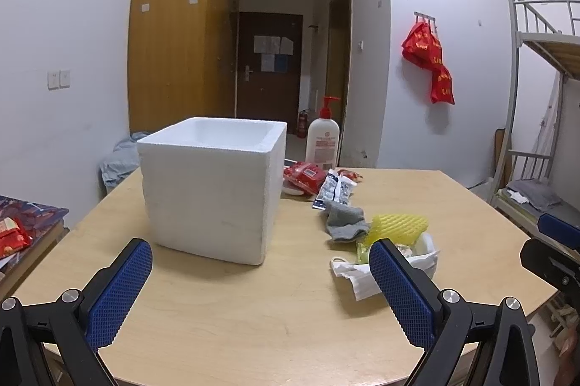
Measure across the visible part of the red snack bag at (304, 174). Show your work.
Actual size ≈ 7.6 cm
Edges: (289, 166), (322, 184)
Size in pixels = √((322 - 289)² + (184 - 166)²) = 38 px
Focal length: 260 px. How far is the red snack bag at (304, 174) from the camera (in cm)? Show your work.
Depth = focal length · actual size / size in pixels = 260 · 7.6 / 38 = 52.0 cm
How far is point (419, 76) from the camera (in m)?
1.542
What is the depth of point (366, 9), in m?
1.781
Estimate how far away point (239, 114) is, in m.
4.262
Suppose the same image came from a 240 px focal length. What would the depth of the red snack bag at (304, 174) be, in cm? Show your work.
Depth = focal length · actual size / size in pixels = 240 · 7.6 / 38 = 48.0 cm
